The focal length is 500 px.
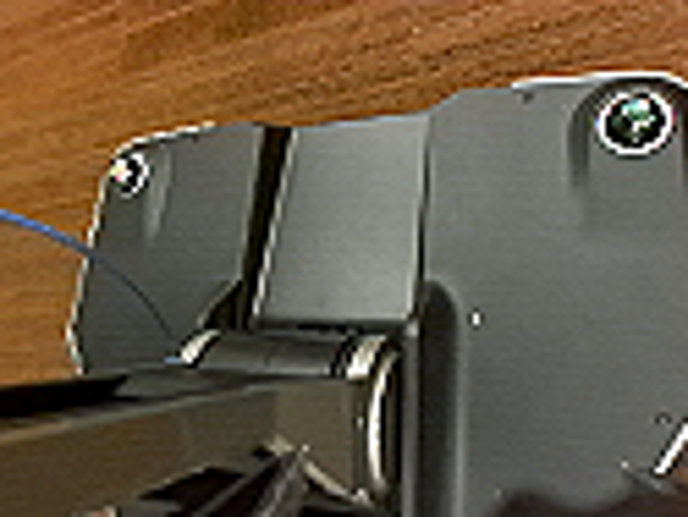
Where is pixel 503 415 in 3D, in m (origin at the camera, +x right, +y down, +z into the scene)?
(0.124, 0.122, 0.377)

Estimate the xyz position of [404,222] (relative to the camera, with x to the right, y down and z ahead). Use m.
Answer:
(0.060, -0.035, 0.487)

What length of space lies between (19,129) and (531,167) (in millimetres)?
1167

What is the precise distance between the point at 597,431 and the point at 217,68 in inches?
32.86

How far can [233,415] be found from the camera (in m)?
0.233

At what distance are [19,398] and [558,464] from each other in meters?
0.339

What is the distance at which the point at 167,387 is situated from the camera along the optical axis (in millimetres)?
274

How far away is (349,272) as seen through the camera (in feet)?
1.624

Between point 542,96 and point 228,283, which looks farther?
point 228,283

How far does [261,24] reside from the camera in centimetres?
87.6

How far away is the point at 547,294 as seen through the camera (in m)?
0.389

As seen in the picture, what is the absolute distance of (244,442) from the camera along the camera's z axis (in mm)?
239

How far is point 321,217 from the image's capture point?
0.531 metres

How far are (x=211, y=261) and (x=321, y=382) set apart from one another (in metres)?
0.267

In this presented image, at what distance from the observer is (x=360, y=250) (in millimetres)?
498

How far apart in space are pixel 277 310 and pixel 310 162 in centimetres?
17.1

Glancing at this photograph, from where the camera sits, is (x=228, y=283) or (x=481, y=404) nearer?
(x=481, y=404)

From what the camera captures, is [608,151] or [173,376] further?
[608,151]

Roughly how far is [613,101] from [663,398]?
23.6 centimetres

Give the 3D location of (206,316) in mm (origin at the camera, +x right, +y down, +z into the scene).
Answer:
(-137, 58, 511)

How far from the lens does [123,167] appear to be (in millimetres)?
600

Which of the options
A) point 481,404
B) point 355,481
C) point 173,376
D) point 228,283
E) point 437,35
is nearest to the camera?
point 173,376

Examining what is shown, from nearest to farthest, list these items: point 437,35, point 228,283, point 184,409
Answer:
1. point 184,409
2. point 228,283
3. point 437,35
